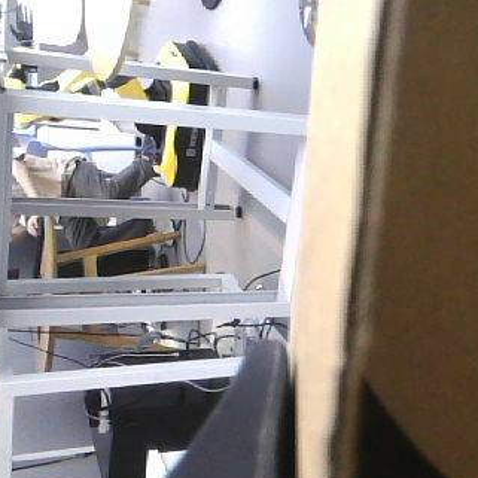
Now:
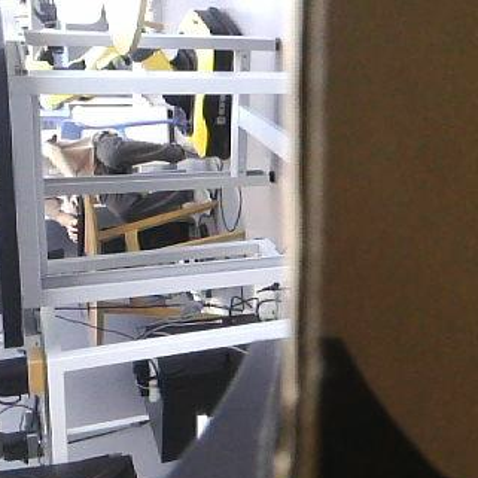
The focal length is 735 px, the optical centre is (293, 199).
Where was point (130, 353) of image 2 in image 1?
[84, 381]
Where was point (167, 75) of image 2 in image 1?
[141, 103]
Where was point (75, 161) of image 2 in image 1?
[40, 181]
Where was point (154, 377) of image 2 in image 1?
[105, 408]
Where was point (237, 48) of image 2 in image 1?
[214, 83]
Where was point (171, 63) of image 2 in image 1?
[146, 92]
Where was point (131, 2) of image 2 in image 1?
[118, 27]
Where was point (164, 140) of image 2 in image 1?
[131, 167]
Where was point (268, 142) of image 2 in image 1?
[240, 177]
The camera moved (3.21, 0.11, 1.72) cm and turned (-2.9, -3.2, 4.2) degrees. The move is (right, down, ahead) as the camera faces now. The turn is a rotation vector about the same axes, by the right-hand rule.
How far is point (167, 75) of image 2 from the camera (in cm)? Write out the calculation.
Same point in image 1: (141, 103)
Lens distortion: small
Without the rotation = (141, 103) rotated by (2.9, 3.2, -4.2) degrees = (174, 76)
Disparity in x = 174 - 167 = 7 px, too small to triangulate
Depth ≈ 192.2 cm
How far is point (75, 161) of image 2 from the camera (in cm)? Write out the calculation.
Same point in image 1: (40, 181)
Lens distortion: small
Without the rotation = (40, 181) rotated by (2.9, 3.2, -4.2) degrees = (83, 161)
Disparity in x = 83 - 75 = 8 px, too small to triangulate
Depth ≈ 354.4 cm
